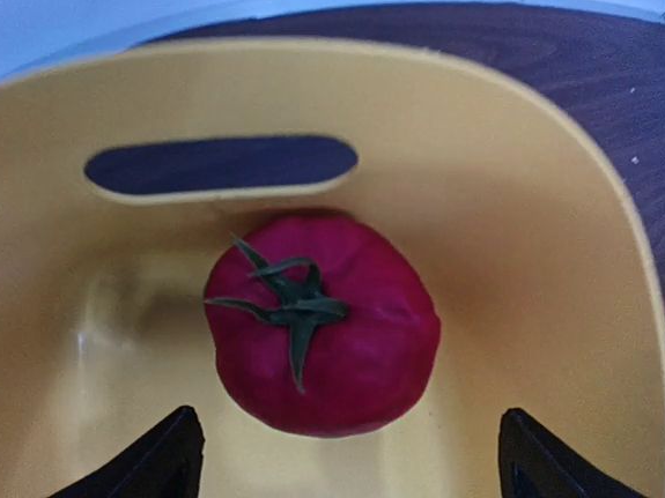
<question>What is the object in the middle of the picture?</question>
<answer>A tomato</answer>
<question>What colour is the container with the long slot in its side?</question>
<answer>The container is a tan yellow.</answer>
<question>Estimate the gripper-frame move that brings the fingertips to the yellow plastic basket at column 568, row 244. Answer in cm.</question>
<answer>6.1 to the right / 4.3 up / 2.5 forward</answer>
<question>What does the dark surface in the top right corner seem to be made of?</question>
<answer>It seems to be made of wood, or something with a wood-grain look.</answer>
